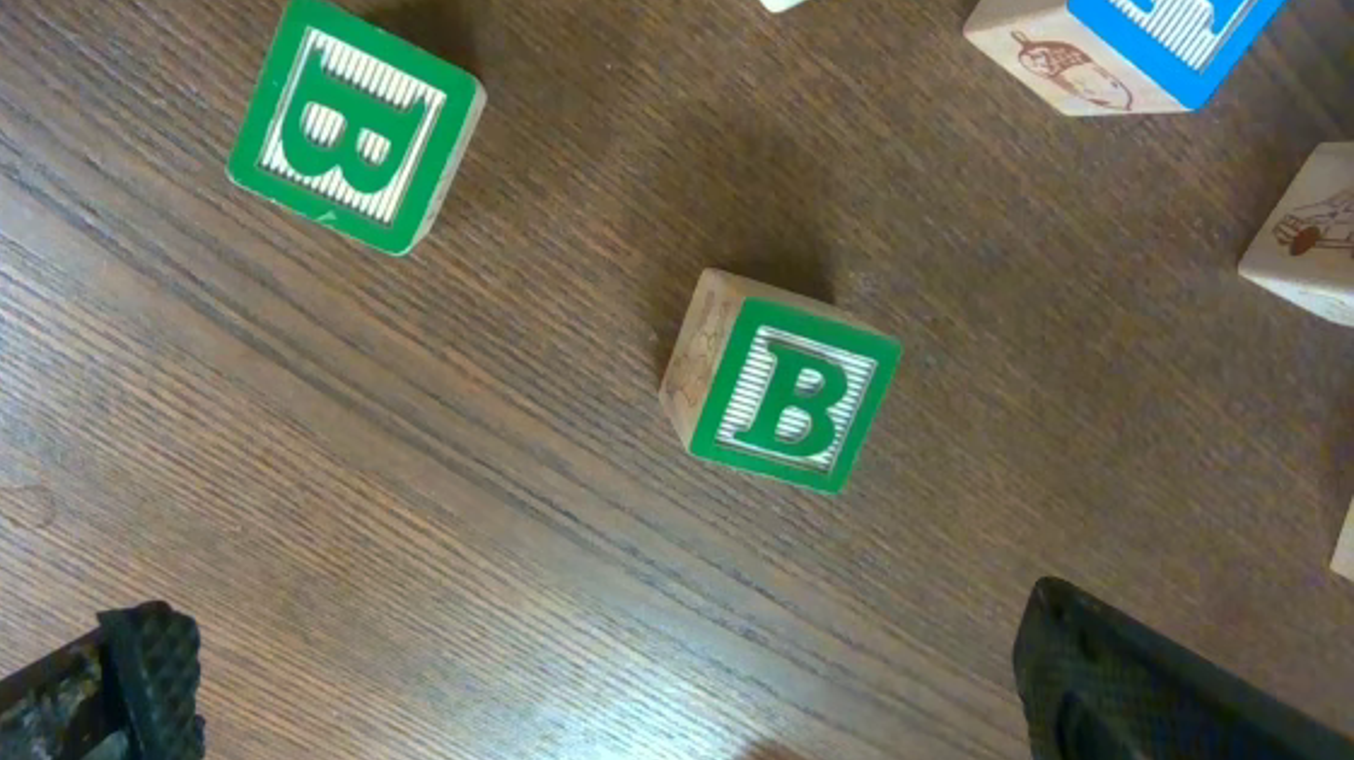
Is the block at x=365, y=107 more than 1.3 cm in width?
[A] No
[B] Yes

B

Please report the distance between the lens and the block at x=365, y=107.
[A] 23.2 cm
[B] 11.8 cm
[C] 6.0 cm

B

